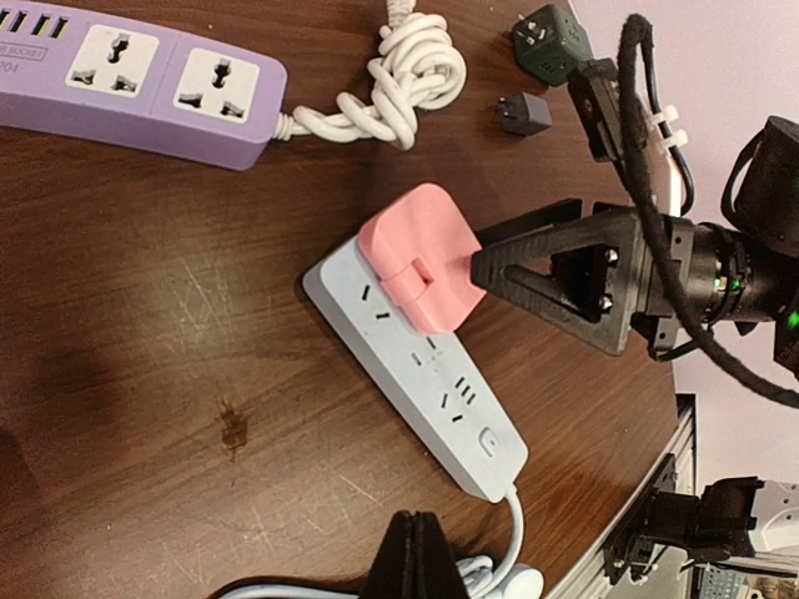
Suppose each object is pasted where the other one was. Is the small dark green cube located at column 551, row 43 now to the left or right of the purple socket strip?
Answer: left
If a wipe transition reveals the image starting from the right edge, is the gripper revealed before or after the small dark green cube located at column 551, row 43?
Answer: after
Is the purple socket strip's pixel x-coordinate greater than half the image width?
Answer: no
Towing the purple socket strip and the small dark green cube located at column 551, row 43 away from the lens together, is the purple socket strip the trailing one?
Answer: yes
